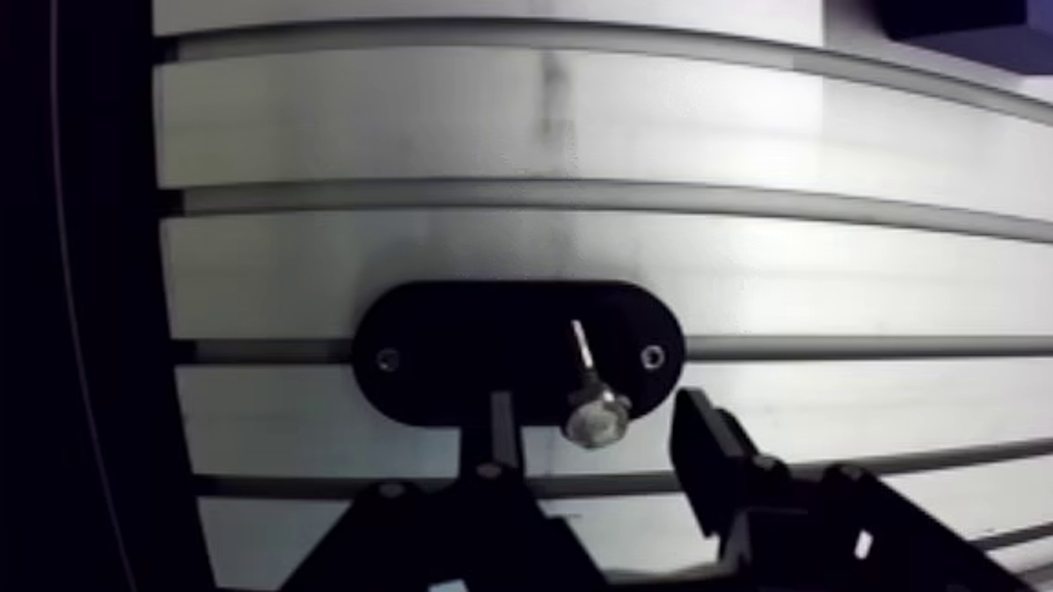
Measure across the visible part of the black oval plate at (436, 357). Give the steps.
Real size ≈ 10.5 cm
Opposite edges: (350, 353), (684, 353)
Size in pixels = 684 - 350 = 334 px
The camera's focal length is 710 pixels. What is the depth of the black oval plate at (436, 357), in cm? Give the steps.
Depth = focal length * real size / size in pixels = 710 * 10.5 / 334 = 22.3 cm
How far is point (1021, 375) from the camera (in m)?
0.237
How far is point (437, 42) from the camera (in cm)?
20.0
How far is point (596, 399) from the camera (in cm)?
17.5
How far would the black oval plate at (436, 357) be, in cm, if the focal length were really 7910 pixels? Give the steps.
Depth = focal length * real size / size in pixels = 7910 * 10.5 / 334 = 248.7 cm
